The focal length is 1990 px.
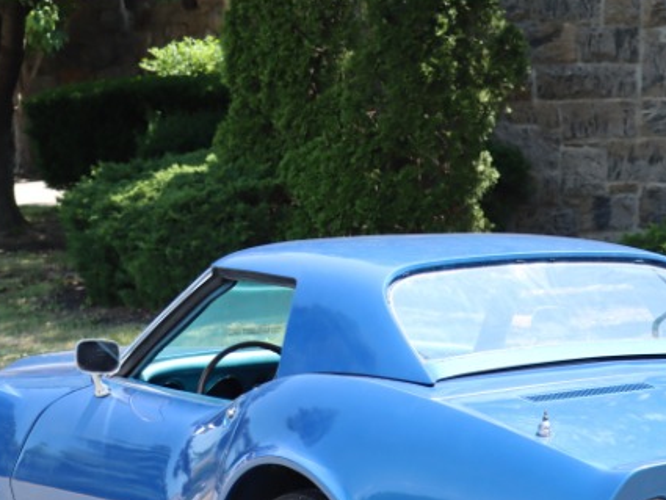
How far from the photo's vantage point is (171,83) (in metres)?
22.4

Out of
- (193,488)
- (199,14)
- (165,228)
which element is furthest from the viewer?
(199,14)

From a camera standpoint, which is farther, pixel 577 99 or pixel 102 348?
pixel 577 99

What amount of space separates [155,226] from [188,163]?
1.72m

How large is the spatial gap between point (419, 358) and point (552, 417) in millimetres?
509

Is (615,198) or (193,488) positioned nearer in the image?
(193,488)

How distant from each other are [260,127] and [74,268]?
95.2 inches

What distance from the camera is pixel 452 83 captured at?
16192 millimetres

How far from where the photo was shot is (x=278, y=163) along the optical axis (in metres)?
16.8

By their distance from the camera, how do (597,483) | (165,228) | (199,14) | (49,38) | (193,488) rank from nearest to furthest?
(597,483) → (193,488) → (165,228) → (49,38) → (199,14)

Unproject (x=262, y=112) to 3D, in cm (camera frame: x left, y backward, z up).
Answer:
(60, -1698, 117)

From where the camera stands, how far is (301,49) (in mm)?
16618

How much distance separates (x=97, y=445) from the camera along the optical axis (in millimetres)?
6061

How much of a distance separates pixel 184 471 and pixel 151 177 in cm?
1141

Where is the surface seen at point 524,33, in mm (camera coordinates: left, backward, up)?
(-1751, -18261, 1978)

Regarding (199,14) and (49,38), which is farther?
(199,14)

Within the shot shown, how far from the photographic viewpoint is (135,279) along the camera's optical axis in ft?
52.4

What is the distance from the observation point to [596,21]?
58.9 feet

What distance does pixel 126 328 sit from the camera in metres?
15.4

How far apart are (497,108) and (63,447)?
10.8m

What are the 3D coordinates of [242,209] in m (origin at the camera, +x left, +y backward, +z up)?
(0.74, -16.25, 0.33)

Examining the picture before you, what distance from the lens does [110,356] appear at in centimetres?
629

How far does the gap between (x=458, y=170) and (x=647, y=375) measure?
36.0 feet
